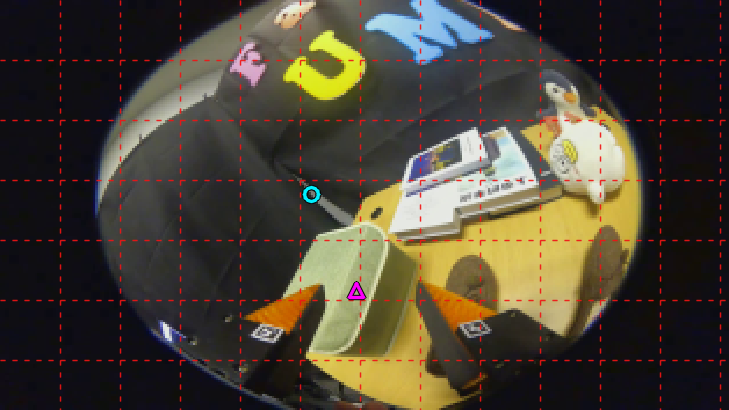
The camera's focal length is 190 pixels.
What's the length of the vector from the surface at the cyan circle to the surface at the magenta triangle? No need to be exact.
98 cm
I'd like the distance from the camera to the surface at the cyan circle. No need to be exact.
113 cm
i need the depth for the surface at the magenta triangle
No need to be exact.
26 cm
